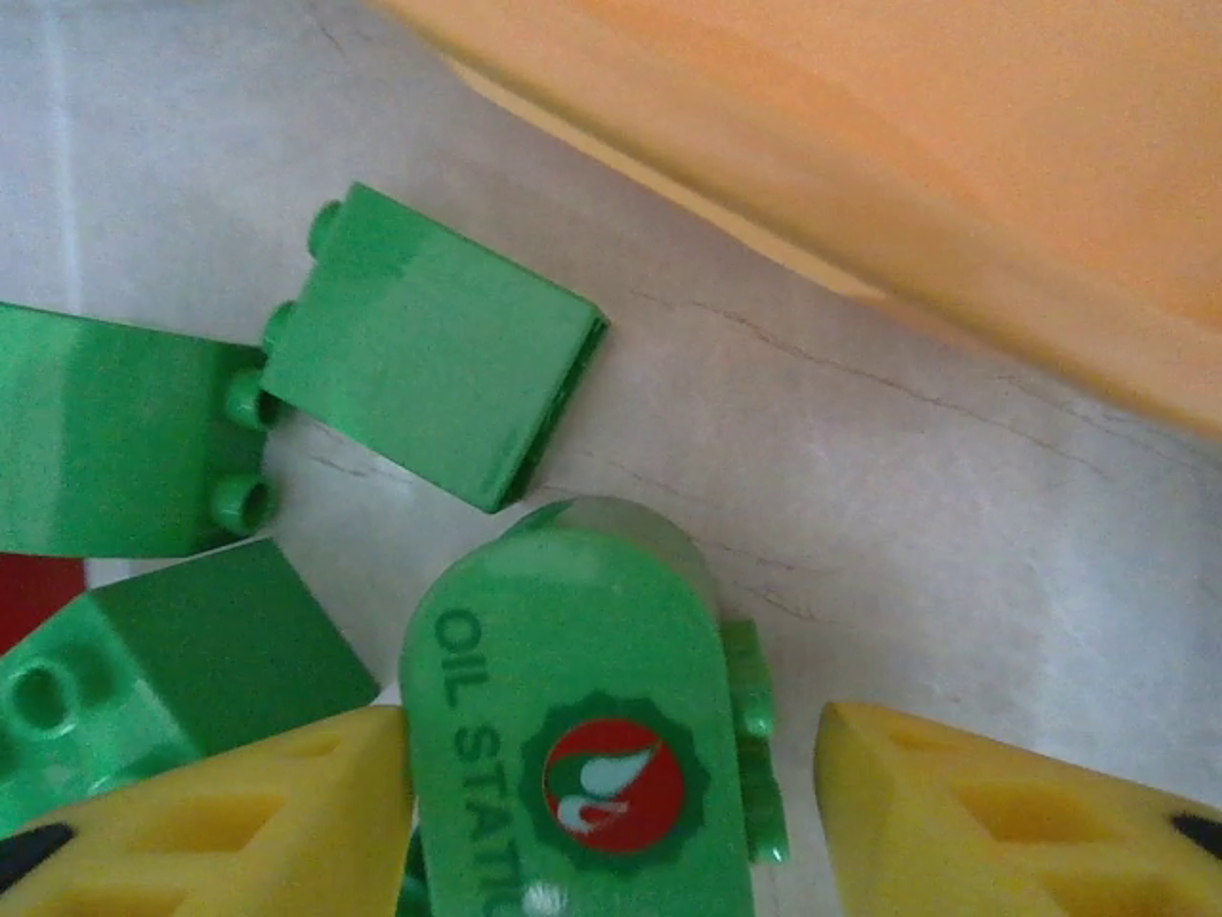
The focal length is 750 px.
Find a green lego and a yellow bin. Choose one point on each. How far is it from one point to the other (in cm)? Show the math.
Green lego: at (422, 344), depth ≈ 10.0 cm
Yellow bin: at (995, 167), depth ≈ 10.3 cm
Gap in the image plane ≈ 8.2 cm
Depth gap = 10.3 - 10.0 = 0.3 cm
Distance = sqrt(gap in the image plane^2 + depth gap^2) = sqrt(8.2^2 + 0.3^2) = 8.2 cm
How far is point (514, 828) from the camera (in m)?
0.083
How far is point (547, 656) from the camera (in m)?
0.082
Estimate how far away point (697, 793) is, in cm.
8.1
